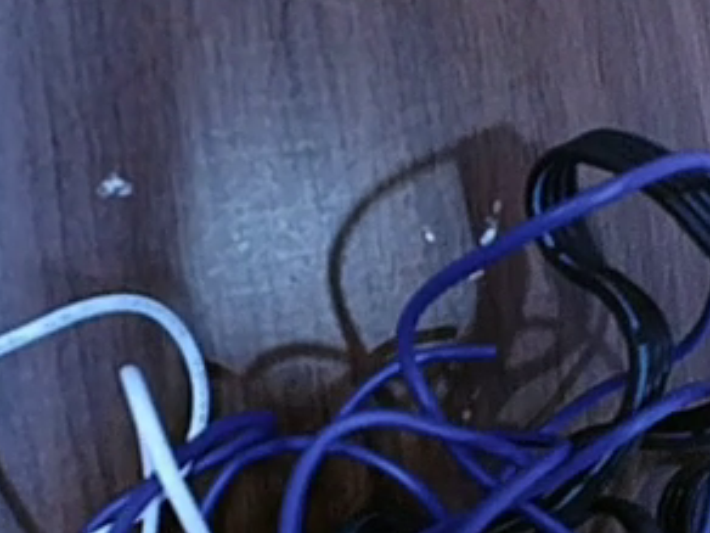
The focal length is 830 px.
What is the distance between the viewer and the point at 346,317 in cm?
10.8

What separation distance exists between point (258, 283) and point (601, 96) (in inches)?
2.16

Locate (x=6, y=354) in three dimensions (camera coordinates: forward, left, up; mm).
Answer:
(98, 44, -12)

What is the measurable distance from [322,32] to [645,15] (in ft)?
0.162

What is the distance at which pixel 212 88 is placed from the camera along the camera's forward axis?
101 mm

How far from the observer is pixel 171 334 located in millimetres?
100

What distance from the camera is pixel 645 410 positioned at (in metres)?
0.098

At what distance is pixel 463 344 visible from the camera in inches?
4.41

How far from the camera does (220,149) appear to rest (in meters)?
0.102

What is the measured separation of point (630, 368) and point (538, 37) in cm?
4.6

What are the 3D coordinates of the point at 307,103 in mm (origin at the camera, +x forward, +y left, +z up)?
(104, 6, 21)

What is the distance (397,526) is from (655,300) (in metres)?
0.050

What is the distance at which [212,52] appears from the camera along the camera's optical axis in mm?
100

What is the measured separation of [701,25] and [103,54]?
88mm

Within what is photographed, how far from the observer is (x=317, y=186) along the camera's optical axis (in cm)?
10.5

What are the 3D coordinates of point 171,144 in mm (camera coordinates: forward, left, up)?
(100, 23, 15)

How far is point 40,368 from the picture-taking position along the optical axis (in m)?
0.099

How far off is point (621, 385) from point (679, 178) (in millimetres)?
37
